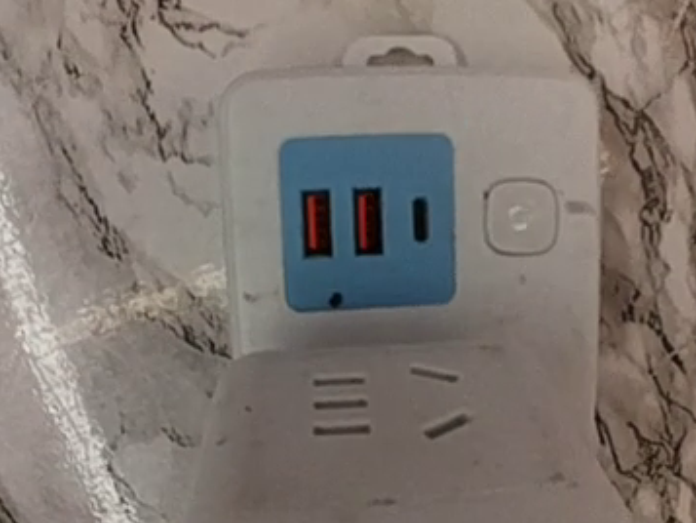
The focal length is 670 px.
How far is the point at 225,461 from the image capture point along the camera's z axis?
83 millimetres

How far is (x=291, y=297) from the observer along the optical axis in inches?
5.18

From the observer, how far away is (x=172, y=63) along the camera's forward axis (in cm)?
15.5

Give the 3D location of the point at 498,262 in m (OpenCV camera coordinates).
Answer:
(0.030, 0.000, 0.133)

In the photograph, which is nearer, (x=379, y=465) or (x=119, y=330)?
(x=379, y=465)

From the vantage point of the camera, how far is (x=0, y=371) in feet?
0.526

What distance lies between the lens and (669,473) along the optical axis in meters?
0.173

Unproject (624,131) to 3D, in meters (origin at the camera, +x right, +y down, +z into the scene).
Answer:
(0.071, -0.035, 0.162)

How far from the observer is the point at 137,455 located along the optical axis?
0.165 metres

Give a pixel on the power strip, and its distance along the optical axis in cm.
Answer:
(546, 121), 13.1 cm

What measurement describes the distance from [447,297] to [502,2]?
78 millimetres

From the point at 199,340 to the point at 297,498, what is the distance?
0.092 meters

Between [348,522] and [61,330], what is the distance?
116 mm

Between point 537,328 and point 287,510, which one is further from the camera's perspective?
point 537,328

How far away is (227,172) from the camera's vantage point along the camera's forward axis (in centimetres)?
13.0

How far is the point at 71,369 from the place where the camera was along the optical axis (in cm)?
16.1

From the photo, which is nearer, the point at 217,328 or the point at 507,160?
the point at 507,160
